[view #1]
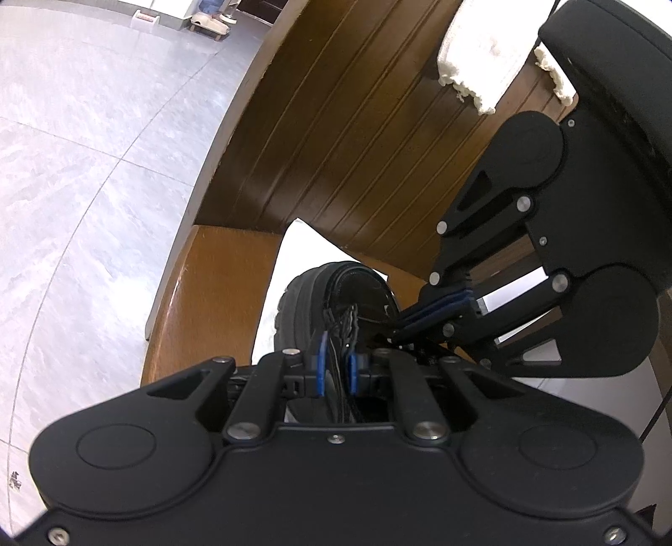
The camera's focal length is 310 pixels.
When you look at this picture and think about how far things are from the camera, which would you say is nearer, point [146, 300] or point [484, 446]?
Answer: point [484, 446]
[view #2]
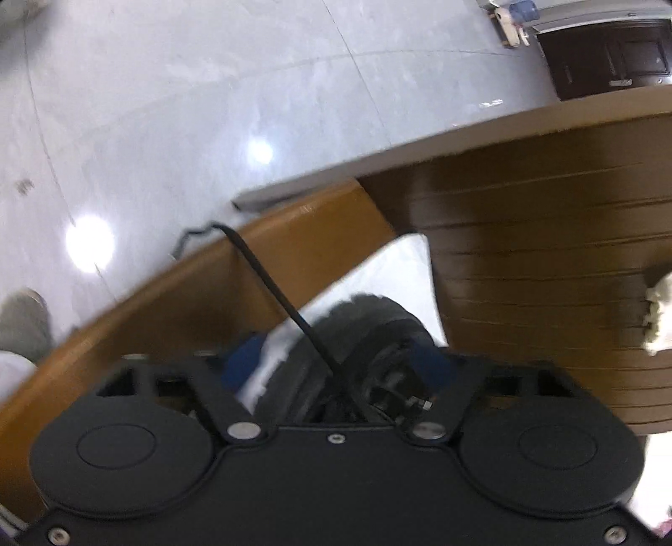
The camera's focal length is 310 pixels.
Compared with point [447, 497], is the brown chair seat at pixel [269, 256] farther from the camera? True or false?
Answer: true
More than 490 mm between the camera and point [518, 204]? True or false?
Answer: false
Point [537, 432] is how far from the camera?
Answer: 51 mm
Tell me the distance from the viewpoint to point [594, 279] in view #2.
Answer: 195 mm
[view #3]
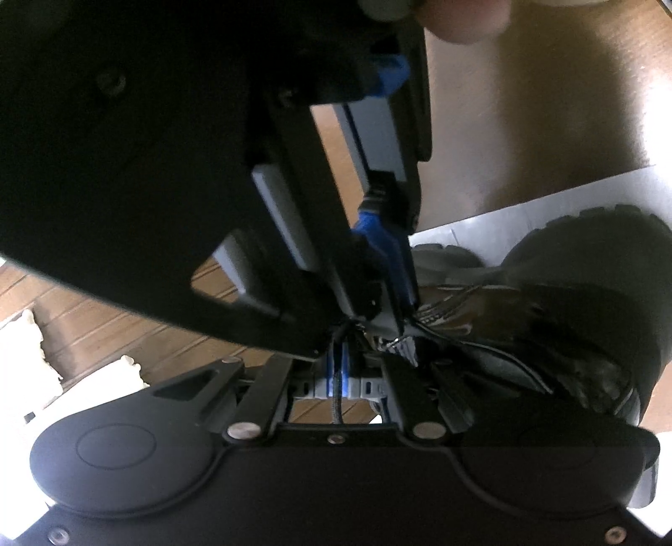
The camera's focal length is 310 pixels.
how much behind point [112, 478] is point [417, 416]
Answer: 28 mm
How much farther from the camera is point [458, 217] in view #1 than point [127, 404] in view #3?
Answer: 86 mm
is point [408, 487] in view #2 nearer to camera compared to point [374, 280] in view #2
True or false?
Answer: true
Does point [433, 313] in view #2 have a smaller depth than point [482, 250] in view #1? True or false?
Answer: false
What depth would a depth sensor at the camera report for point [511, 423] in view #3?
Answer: 57 mm
